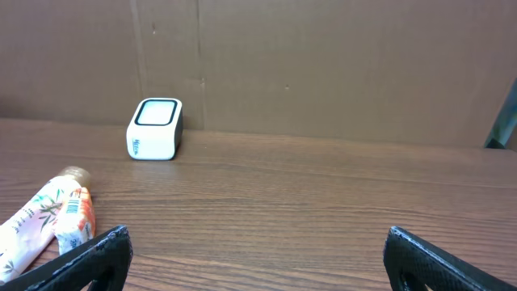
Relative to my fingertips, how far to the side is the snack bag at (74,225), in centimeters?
19.6 centimeters left

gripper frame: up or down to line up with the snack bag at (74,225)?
Down

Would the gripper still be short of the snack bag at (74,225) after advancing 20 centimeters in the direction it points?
No

